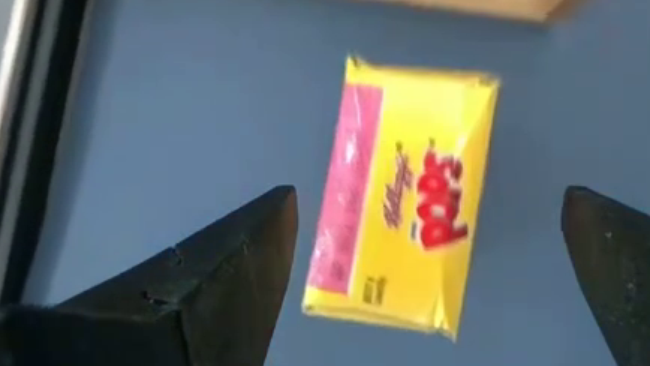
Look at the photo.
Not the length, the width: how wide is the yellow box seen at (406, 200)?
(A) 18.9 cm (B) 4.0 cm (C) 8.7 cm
B

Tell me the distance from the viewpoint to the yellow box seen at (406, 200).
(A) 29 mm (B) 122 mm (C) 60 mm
B

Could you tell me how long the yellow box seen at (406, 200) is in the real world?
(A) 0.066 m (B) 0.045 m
A

